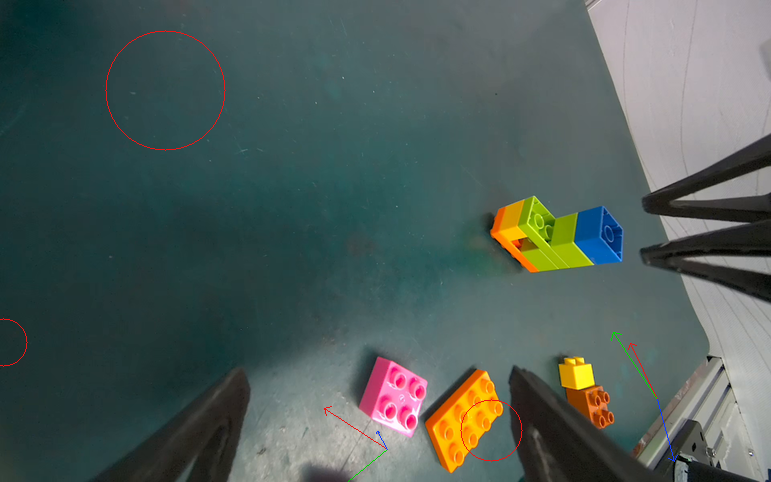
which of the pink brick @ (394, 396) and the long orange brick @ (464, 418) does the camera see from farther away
The long orange brick
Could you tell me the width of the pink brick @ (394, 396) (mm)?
Approx. 36 millimeters
